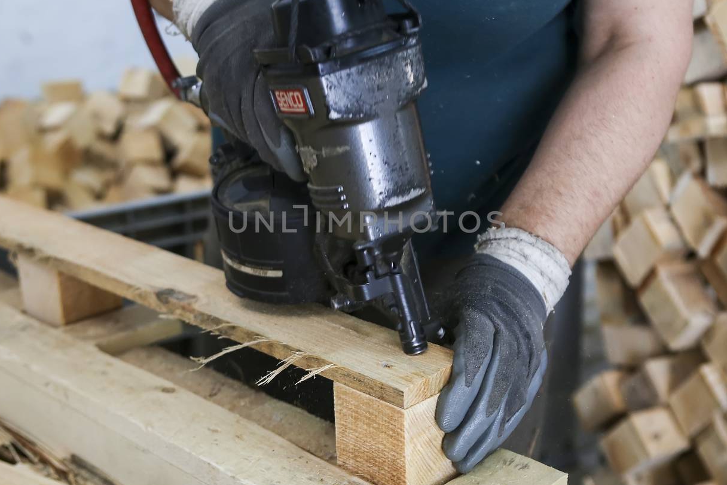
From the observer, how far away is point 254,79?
3.27 feet

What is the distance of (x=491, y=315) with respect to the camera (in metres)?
1.01

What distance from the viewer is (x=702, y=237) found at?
2.02 m

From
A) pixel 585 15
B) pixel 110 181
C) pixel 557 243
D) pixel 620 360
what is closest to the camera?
pixel 557 243

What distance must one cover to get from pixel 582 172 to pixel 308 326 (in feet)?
1.54

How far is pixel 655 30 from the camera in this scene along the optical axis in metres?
1.30

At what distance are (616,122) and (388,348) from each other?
53 cm

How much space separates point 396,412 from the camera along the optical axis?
0.92 m

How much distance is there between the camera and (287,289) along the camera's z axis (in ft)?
3.67

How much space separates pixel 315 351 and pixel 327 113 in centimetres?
30

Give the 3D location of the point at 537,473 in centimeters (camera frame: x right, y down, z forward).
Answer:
(20, 26, 97)

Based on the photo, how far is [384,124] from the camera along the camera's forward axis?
0.91 metres

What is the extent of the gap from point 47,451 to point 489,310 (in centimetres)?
71

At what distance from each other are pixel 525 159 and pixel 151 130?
1960 millimetres

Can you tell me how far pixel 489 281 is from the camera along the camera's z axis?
1066 millimetres

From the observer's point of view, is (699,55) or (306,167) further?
(699,55)

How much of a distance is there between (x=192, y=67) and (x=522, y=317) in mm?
1564

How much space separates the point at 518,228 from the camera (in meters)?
1.16

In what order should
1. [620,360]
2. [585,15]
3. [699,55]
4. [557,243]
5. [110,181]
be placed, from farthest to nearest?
[110,181] → [620,360] → [699,55] → [585,15] → [557,243]

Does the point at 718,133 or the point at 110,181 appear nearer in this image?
the point at 718,133

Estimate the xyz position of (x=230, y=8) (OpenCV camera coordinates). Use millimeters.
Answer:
(-169, -296, 1070)

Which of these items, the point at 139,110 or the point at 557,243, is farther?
the point at 139,110

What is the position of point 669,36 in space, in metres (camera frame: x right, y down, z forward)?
(0.47, -0.32, 1.30)
